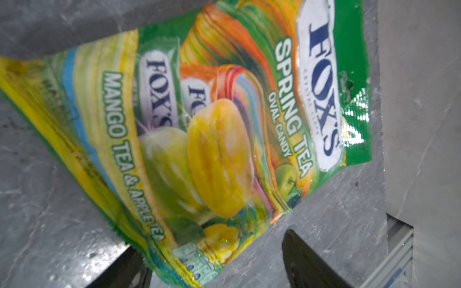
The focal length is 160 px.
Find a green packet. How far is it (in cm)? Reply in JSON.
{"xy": [200, 116], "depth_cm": 6.4}
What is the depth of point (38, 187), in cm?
7.5
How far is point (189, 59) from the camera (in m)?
0.06
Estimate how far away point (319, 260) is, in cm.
6.6
